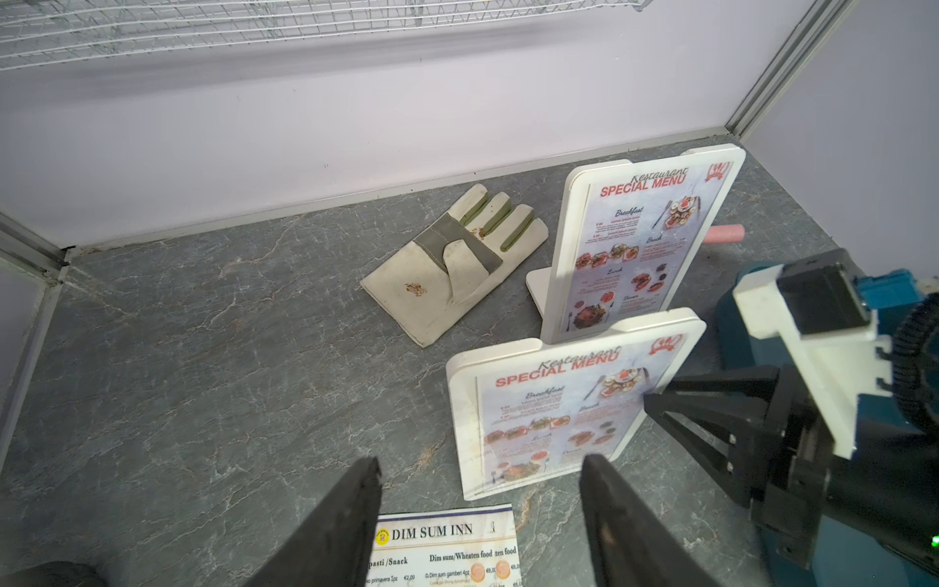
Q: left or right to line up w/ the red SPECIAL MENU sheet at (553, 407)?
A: Should be right.
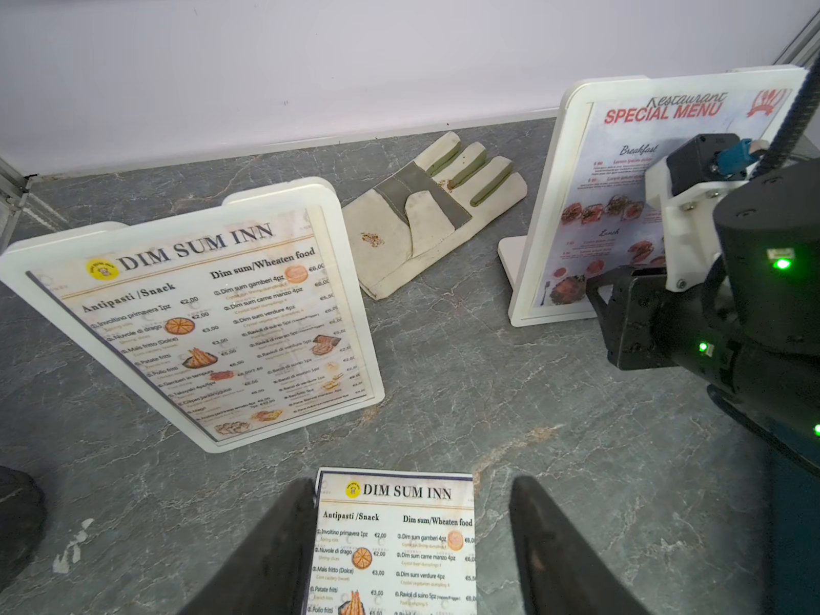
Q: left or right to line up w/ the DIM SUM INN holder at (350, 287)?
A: Should be left.
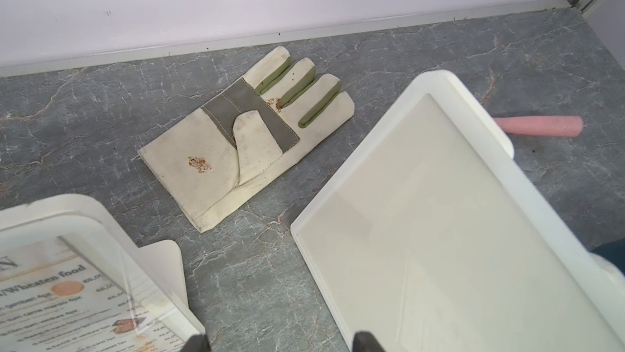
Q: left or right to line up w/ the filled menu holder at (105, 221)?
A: Should be left.
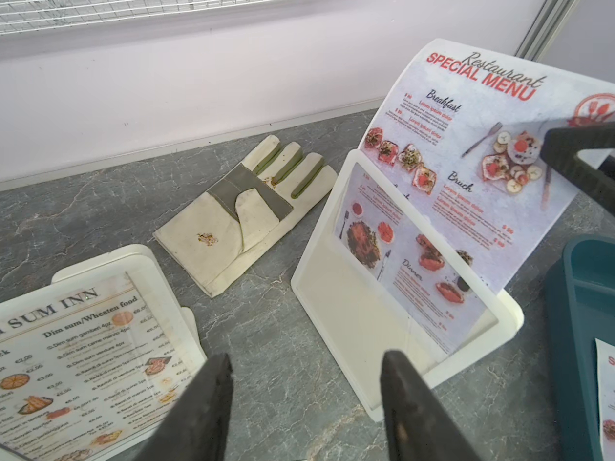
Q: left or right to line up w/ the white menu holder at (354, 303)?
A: Should be right.
